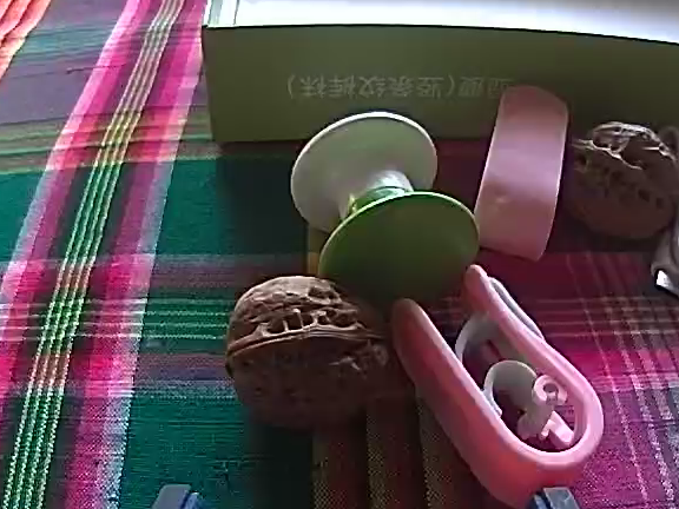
What's the grasp width for the walnut in centimetres? Reply in plain English.
In reality, the walnut is 3.0 centimeters wide.
Could you estimate how far the walnut is from the camera in centimetres? Reply in plain English.
The walnut appears at a camera distance of 12.4 centimeters.
Say the depth of the pink clip. Use centimetres. Reply in plain English.
The camera is separated from the pink clip by 12.8 centimeters.
